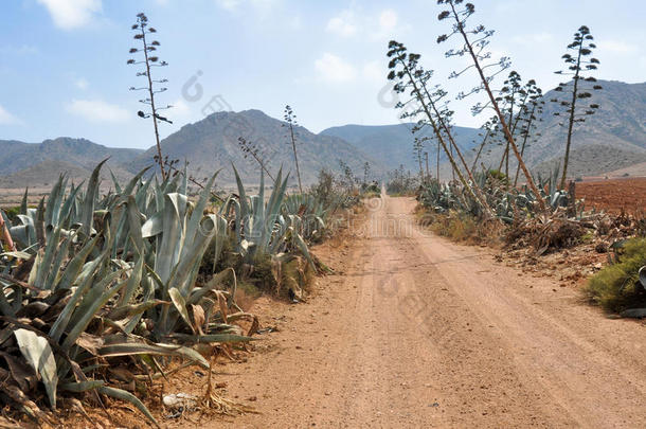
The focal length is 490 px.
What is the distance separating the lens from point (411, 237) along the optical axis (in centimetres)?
1360

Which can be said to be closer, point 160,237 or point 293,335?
point 160,237

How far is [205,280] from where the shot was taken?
5.84 meters

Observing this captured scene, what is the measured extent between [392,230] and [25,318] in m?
13.7

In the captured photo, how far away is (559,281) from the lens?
701 centimetres

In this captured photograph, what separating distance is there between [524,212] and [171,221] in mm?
10184

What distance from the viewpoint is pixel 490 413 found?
3039 millimetres

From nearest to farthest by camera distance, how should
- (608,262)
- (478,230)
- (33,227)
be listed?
(33,227) → (608,262) → (478,230)

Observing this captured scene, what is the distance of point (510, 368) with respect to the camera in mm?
3746

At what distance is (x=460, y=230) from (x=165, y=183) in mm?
9274

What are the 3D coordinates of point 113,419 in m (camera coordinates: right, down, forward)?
(-1.19, 1.17, 2.78)

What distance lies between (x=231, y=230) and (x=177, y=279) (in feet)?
9.61

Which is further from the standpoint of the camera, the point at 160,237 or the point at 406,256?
the point at 406,256

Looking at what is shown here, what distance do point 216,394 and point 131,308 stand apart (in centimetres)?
80

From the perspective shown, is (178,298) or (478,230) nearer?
(178,298)

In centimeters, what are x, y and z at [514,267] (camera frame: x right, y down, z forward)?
(330, 91, 845)

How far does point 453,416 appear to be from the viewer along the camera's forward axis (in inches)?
119

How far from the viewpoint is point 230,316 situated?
4.22 m

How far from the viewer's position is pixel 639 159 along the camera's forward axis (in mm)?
72938

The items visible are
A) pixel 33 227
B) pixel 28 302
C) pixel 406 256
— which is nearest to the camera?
pixel 28 302

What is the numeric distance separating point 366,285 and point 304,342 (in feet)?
9.22

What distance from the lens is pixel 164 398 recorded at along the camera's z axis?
3148 mm

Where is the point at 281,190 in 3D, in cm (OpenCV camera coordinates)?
(-56, -33, 654)
